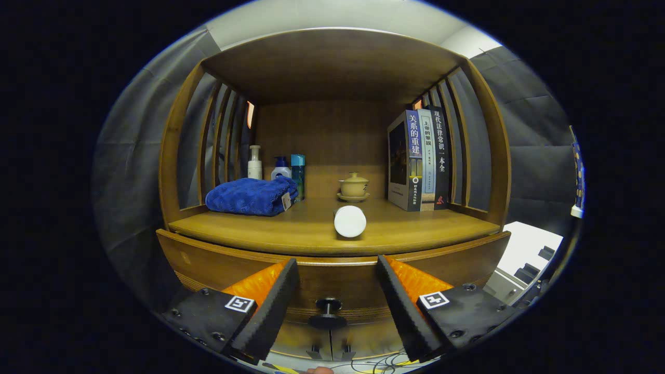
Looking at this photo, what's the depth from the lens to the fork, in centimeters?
not in this picture
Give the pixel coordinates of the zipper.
zipper not visible
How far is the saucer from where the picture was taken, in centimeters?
44.5 cm
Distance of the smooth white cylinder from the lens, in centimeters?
18.9 cm
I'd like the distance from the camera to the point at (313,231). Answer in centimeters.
21.8 cm
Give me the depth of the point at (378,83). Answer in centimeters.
37.1 cm
